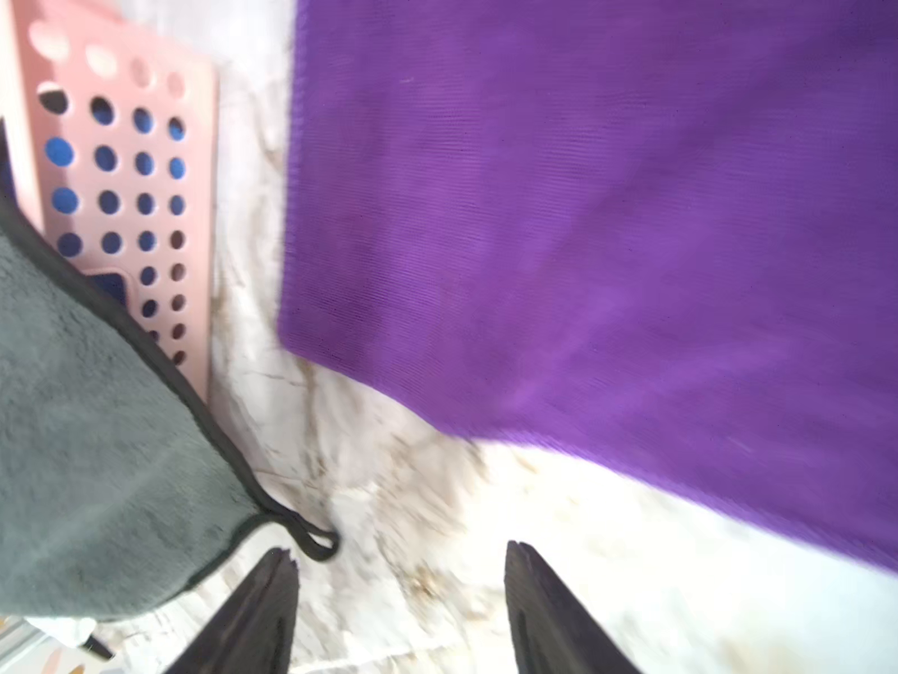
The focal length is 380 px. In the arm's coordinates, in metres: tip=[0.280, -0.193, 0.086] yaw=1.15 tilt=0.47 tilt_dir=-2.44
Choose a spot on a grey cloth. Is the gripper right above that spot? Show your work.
Grey cloth: at (74, 437)
Spot straight below the gripper: (476, 430)
Gap right in the image ≈ -0.134 m
Gap up in the image ≈ 0.007 m
Image right, in the arm's axes = (cos(yaw), sin(yaw)) = (cos(1.15), sin(1.15)) = (0.408, 0.913)
Image up, in the arm's axes = (-sin(yaw), cos(yaw)) = (-0.913, 0.408)
Move = gap right × image right + gap up × image up = -0.134 × (0.408, 0.913) + 0.007 × (-0.913, 0.408) = (-0.061, -0.119) m
New position = tip + move = (0.280, -0.193) + (-0.061, -0.119) = (0.219, -0.312) m
Length of the move = √((-0.061)² + (-0.119)²) = 0.134 m
Lined up (within 0.02 m)? 0.134 ≥ 0.02, so no
